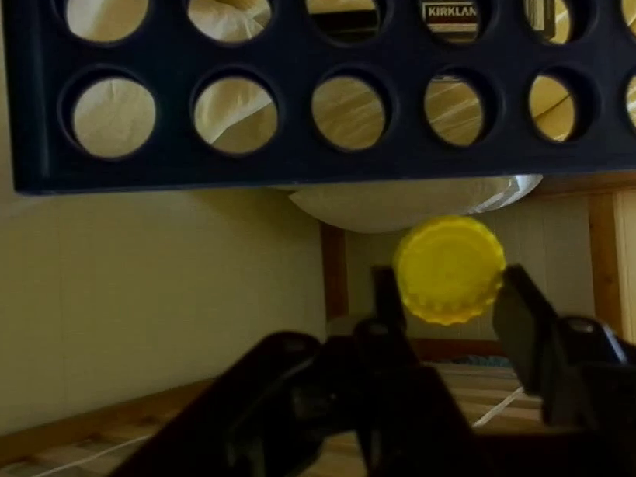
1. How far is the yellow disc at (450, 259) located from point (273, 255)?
roughly 2042 mm
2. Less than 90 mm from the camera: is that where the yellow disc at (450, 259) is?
nope
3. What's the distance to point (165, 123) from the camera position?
roughly 162 mm
